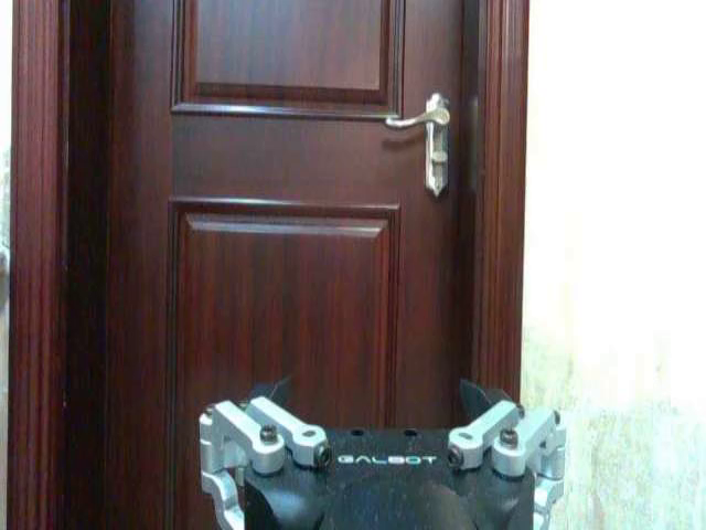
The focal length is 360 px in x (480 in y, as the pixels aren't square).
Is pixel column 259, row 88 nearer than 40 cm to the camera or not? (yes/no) no
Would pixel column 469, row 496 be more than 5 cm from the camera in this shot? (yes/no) yes
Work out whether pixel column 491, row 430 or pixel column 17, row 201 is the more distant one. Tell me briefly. Pixel column 17, row 201 is deeper.
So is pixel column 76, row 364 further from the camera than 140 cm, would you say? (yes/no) no
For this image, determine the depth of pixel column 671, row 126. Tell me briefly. Approximately 61.0 cm.
